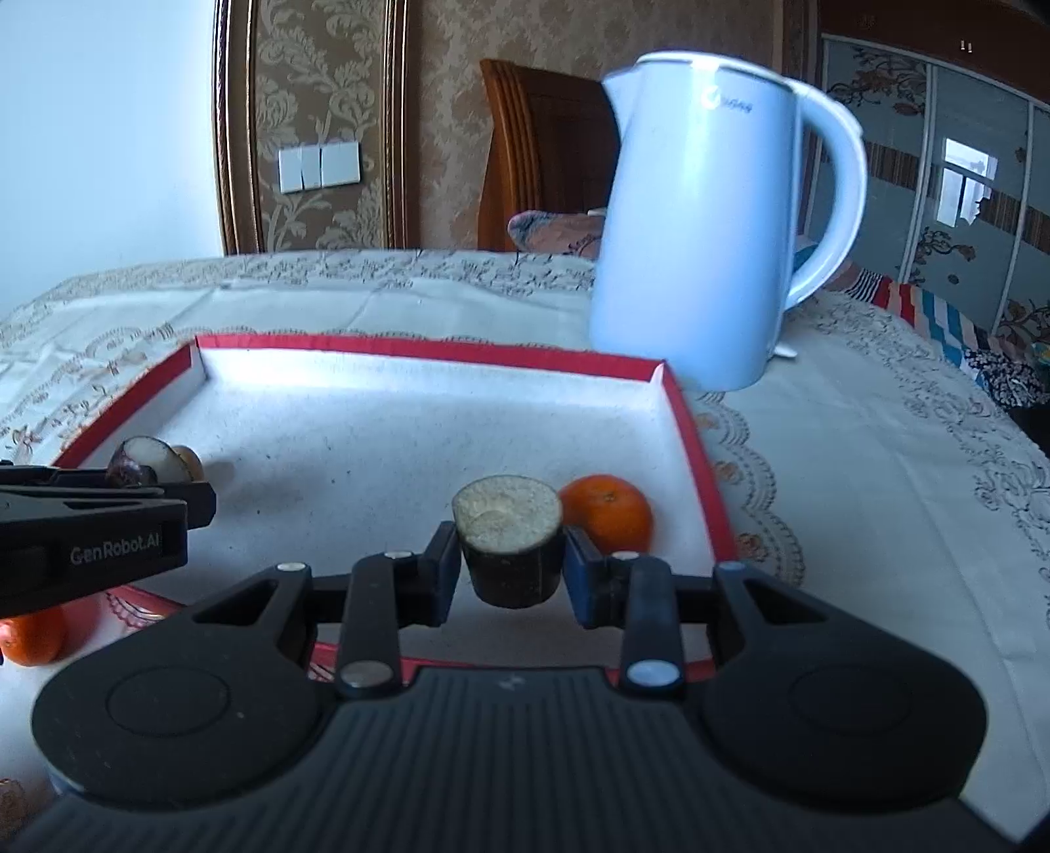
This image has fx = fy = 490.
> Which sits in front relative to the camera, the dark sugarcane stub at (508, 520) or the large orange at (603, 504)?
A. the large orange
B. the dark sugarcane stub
B
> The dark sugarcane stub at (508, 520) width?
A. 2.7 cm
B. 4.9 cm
A
